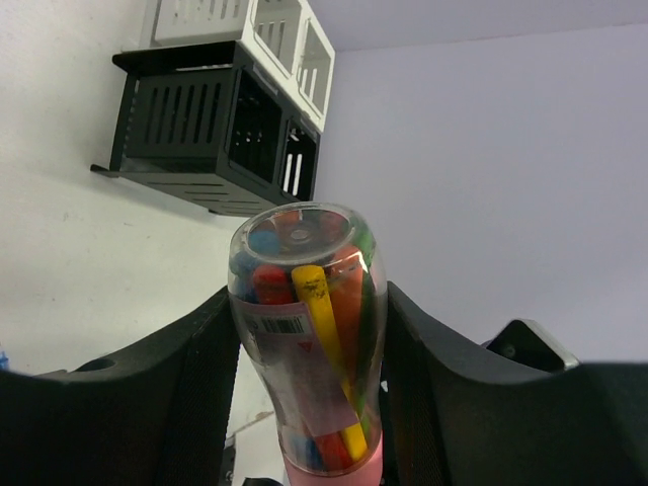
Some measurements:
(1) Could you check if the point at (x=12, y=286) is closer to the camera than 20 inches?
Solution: Yes.
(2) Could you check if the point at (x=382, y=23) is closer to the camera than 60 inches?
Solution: Yes.
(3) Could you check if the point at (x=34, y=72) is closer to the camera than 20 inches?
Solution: Yes.
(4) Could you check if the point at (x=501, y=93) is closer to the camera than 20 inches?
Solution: No.
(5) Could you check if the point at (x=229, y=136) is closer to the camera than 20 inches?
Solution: Yes.
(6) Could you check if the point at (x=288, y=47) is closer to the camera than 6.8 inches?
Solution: No.
